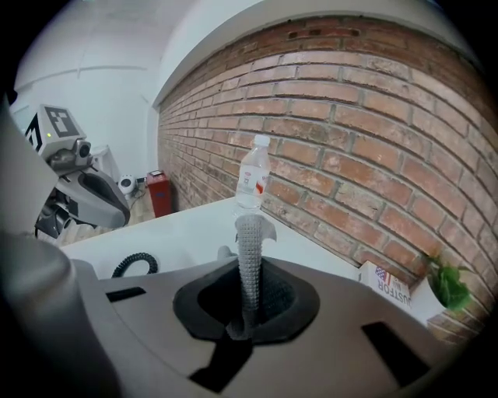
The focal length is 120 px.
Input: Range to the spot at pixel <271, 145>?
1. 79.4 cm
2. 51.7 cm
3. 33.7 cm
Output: 3. 33.7 cm
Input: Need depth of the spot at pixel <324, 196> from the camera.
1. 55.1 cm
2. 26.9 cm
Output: 2. 26.9 cm
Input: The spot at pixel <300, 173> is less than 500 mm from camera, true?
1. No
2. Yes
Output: 2. Yes
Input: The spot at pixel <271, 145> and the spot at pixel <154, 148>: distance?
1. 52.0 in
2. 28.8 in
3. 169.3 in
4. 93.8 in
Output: 4. 93.8 in
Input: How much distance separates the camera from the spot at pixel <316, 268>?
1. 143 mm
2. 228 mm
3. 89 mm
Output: 2. 228 mm
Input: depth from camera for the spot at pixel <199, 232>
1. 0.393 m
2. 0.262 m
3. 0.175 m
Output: 2. 0.262 m
